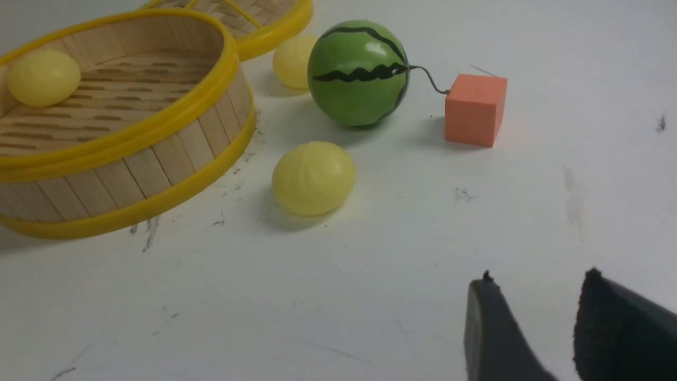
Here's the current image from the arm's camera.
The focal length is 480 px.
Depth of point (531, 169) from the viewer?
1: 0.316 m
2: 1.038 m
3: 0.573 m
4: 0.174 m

1

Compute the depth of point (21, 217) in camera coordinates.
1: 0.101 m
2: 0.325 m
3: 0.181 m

2

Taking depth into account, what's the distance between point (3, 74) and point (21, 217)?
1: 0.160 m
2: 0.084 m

1

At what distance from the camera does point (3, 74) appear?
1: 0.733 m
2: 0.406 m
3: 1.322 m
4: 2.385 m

2

